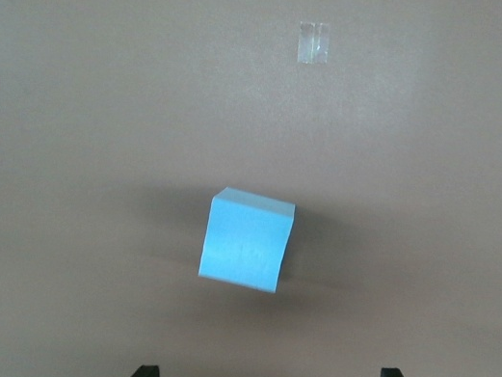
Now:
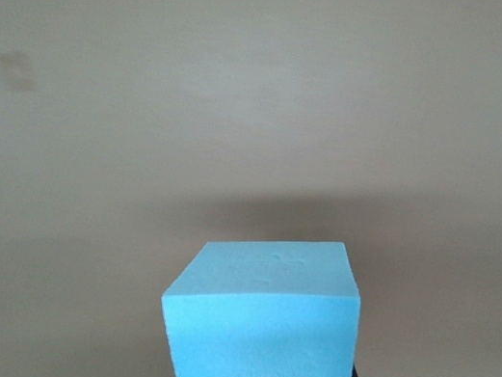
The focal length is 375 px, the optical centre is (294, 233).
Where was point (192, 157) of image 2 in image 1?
[454, 159]
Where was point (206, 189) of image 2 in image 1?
[456, 193]
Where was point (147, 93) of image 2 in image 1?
[434, 87]
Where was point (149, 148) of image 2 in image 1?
[417, 142]
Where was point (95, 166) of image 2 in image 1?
[359, 148]
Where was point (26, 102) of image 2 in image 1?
[314, 71]
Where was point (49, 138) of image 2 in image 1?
[324, 111]
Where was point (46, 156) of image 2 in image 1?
[314, 128]
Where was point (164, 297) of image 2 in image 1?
moved
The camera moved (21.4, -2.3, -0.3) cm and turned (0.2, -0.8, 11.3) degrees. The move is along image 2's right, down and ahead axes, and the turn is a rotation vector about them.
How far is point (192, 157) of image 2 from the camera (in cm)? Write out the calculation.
Same point in image 1: (454, 159)
Lens distortion: small
Without the rotation = (454, 159) rotated by (-0.2, 0.8, -11.3) degrees = (442, 129)
Disparity in x = 442 - 192 = 250 px
Pixels from centre = 442 - 294 = 148 px
Depth = (focal length × move right - pixels from centre × move ahead) / disparity = (375 × 21.4 - 148 × (-0.3)) / 250 = (8025 - (-44.4)) / 250 = 8069.4 / 250 = 32.3 cm
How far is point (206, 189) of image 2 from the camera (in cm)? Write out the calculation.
Same point in image 1: (456, 193)
Lens distortion: small
Without the rotation = (456, 193) rotated by (-0.2, 0.8, -11.3) degrees = (451, 162)
Disparity in x = 451 - 206 = 245 px
Pixels from centre = 451 - 294 = 157 px
Depth = (focal length × move right - pixels from centre × move ahead) / disparity = (375 × 21.4 - 157 × (-0.3)) / 245 = (8025 - (-47.1)) / 245 = 8072.1 / 245 = 32.9 cm
